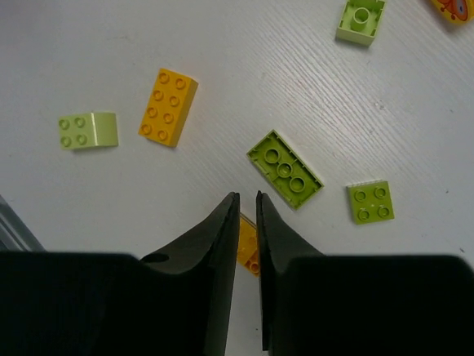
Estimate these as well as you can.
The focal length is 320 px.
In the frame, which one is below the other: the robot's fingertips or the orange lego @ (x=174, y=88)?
The robot's fingertips.
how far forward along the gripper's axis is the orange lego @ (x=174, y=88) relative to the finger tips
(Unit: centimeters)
Around 14.8 centimeters.
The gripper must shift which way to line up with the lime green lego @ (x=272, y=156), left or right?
Right.
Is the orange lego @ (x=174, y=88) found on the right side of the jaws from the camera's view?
No.
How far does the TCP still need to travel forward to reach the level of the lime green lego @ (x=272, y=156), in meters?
Around 0.098 meters.
